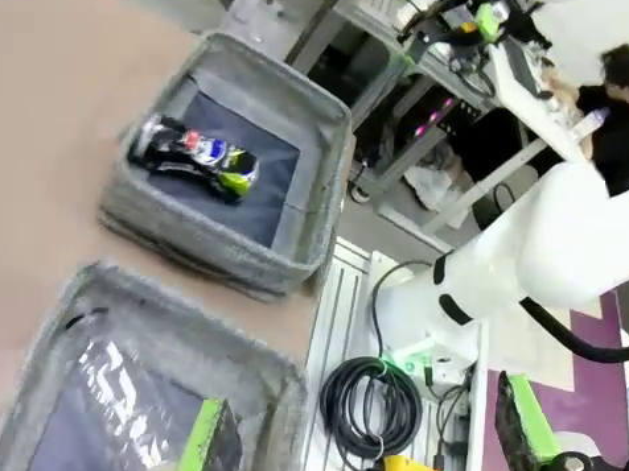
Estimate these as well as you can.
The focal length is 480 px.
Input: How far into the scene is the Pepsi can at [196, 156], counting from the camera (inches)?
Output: I'd say 19.3 inches.
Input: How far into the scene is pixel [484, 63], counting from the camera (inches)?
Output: I'd say 67.2 inches.
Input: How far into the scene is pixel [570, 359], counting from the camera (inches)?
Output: I'd say 33.1 inches.
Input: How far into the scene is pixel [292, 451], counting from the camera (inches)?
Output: I'd say 14.2 inches.
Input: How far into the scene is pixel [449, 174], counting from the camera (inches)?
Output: I'd say 91.4 inches.
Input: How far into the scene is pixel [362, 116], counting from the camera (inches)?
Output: I'd say 68.6 inches.
